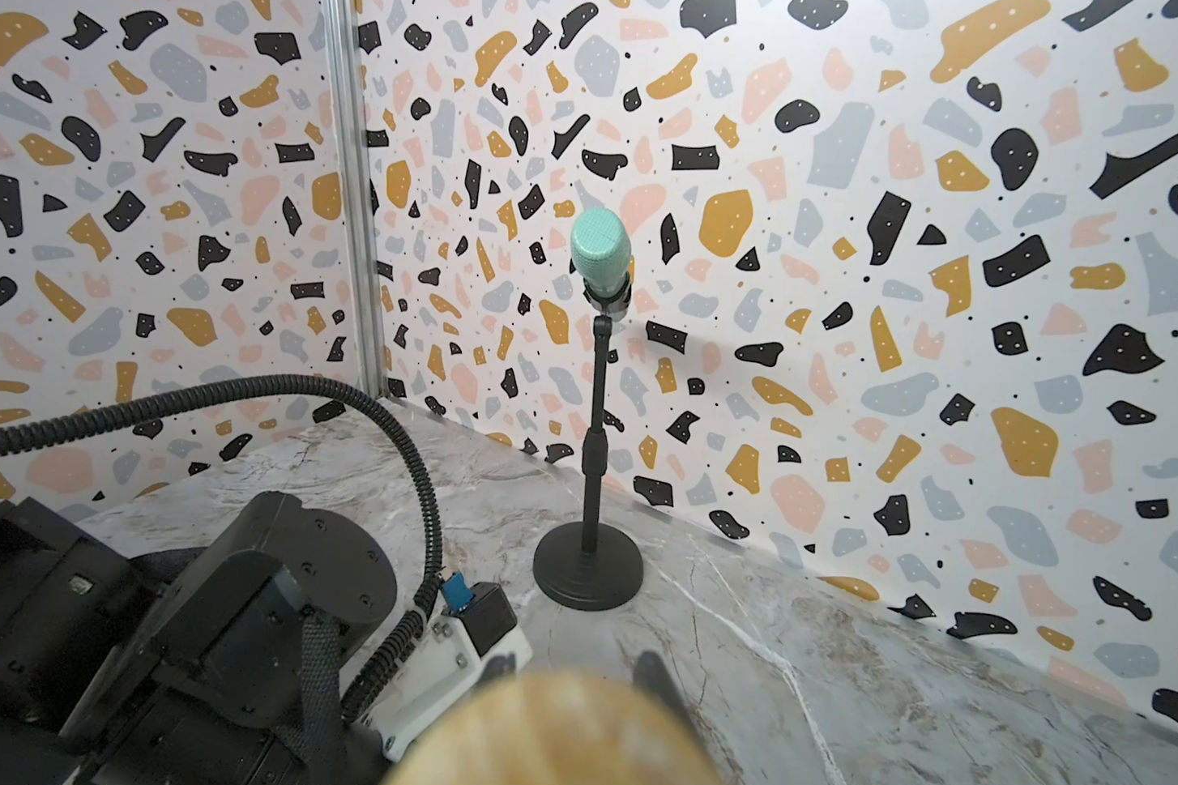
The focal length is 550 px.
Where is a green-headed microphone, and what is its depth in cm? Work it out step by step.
Position in the image: (600, 250)
Opposite edges: (573, 262), (632, 258)
Span in pixels = √((632 - 573)² + (262 - 258)²) = 59 px
Real span ≈ 4.4 cm
Distance from the camera = focal length · real span / span in pixels = 550 · 4.4 / 59 = 41.0 cm
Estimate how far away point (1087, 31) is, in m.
0.395
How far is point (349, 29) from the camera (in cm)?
77.3
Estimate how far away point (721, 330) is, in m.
0.605
